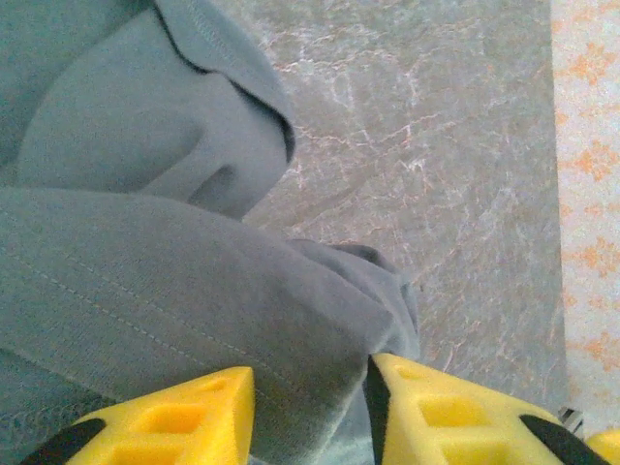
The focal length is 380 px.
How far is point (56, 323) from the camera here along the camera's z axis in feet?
0.26

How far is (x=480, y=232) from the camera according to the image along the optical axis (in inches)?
15.27

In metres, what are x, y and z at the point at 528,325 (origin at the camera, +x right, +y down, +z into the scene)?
(0.274, 0.113, 0.465)

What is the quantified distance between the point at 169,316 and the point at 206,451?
1.43 inches

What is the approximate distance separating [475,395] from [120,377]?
72mm

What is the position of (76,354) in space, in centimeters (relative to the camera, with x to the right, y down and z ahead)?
(-4.9, 2.6, 8.0)

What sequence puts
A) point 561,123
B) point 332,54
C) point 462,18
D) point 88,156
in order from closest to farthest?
point 88,156, point 332,54, point 462,18, point 561,123

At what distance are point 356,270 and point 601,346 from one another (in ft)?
1.94

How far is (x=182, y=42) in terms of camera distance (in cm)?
17.8

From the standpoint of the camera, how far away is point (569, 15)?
0.57 metres

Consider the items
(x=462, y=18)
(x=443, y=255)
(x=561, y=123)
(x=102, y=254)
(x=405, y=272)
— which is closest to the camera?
(x=102, y=254)

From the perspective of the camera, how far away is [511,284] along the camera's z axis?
1.427ft

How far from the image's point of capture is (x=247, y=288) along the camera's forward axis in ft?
0.29

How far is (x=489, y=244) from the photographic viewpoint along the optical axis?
400 millimetres

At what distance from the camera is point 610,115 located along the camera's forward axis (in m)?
0.54

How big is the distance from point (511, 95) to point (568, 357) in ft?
1.41

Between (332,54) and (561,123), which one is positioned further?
(561,123)

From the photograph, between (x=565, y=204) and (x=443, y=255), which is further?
(x=565, y=204)

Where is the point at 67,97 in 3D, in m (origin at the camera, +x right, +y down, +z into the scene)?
(-0.081, -0.046, 0.129)

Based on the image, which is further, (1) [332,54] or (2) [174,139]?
(1) [332,54]

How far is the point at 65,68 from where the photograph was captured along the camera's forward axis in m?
0.15

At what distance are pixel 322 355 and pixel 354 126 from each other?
0.21m
